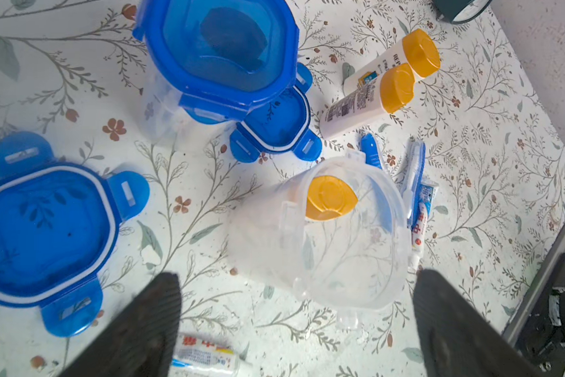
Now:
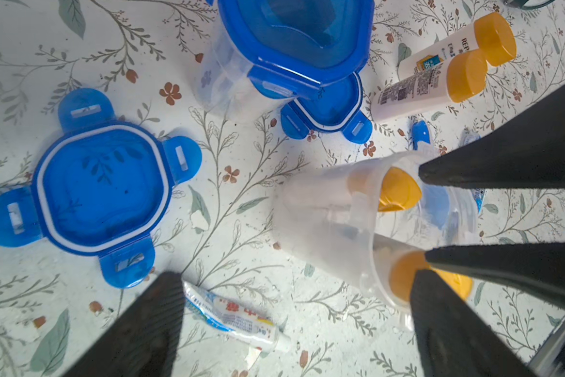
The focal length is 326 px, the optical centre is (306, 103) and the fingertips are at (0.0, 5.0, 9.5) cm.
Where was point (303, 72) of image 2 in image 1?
[231, 97]
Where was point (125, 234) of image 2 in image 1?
[69, 279]
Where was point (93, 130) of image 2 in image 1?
[31, 174]
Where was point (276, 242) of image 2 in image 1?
[233, 268]
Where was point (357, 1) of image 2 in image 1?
[282, 29]
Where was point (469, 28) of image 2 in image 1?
[399, 44]
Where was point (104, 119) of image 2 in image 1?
[43, 162]
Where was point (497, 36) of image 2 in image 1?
[421, 50]
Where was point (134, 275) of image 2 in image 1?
[81, 321]
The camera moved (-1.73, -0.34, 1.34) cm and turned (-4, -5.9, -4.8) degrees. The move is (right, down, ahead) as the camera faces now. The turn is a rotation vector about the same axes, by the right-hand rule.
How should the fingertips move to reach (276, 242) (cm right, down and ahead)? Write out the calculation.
In image 1: (233, 268)
Lens distortion: small
Corrected for the turn = (233, 268) rotated by (4, 5.9, 4.8) degrees = (257, 233)
Shift in x = 257 - 276 = -19 px
Pixels from centre = 257 - 306 = -49 px
Depth = (focal length · move right - pixels from centre · move ahead) / shift = (326 · (-1.73) - (-49) · 1.34) / (-19) = (-563.98 - (-65.66)) / (-19) = -498.32 / (-19) = 26.2 cm
Right of the camera ≈ -2.4 cm
Down from the camera ≈ 10.4 cm
From the fingertips = (right, down, depth) - fingertips = (-2.4, 10.4, 26.2) - (0.0, 5.0, 9.5) = (-2.4, 5.4, 16.7) cm
Between the fingers? no
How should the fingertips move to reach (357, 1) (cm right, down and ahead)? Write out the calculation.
In image 1: (282, 29)
Lens distortion: small
Corrected for the turn = (282, 29) rotated by (4, 5.9, 4.8) degrees = (323, 4)
Shift in x = 323 - 357 = -34 px
Pixels from centre = 323 - 306 = 17 px
Depth = (focal length · move right - pixels from centre · move ahead) / shift = (326 · (-1.73) - 17 · 1.34) / (-34) = (-563.98 - 22.78) / (-34) = -586.76 / (-34) = 17.3 cm
Right of the camera ≈ 2.7 cm
Down from the camera ≈ -5.1 cm
From the fingertips = (right, down, depth) - fingertips = (2.7, -5.1, 17.3) - (0.0, 5.0, 9.5) = (2.7, -10.1, 7.8) cm
Between the fingers? no
